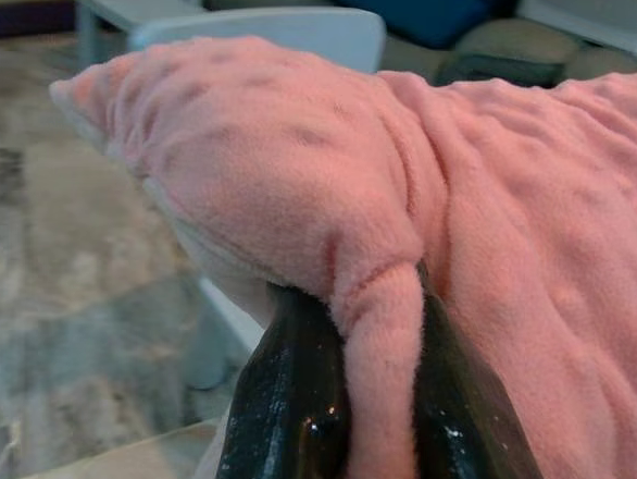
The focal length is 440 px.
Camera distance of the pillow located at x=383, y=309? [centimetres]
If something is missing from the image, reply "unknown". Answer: 6.3 cm
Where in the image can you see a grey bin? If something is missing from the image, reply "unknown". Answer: unknown
